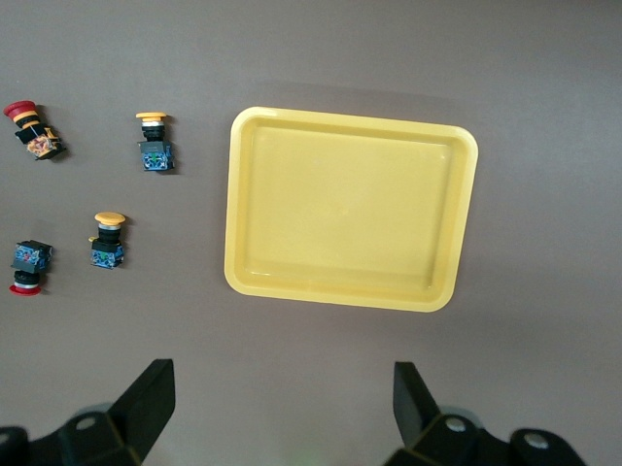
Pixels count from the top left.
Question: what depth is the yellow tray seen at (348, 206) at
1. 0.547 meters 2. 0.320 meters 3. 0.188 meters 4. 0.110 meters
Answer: 1

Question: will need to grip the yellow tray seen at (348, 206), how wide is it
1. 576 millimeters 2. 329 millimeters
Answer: 2

